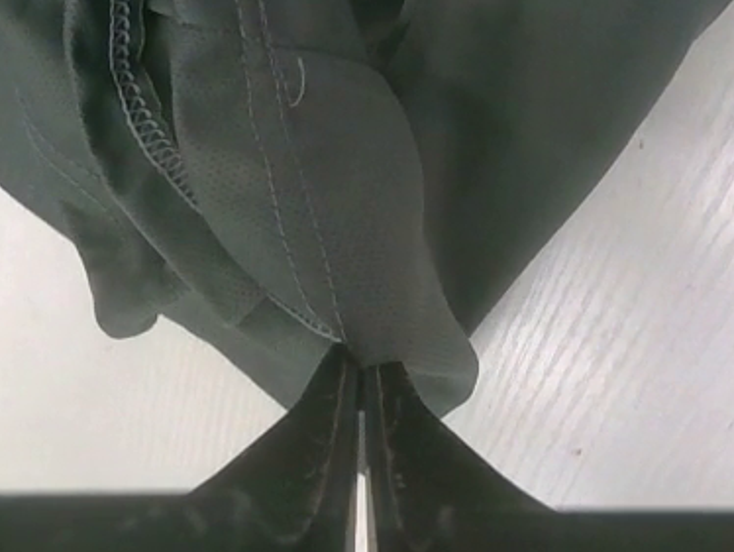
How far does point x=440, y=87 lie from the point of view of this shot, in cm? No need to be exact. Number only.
22
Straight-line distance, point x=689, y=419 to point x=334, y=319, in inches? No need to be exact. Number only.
6
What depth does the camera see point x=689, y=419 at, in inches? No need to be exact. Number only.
9
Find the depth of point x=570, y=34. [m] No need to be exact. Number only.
0.21
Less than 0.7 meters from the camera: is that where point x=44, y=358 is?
yep
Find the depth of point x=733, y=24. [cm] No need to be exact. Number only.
20
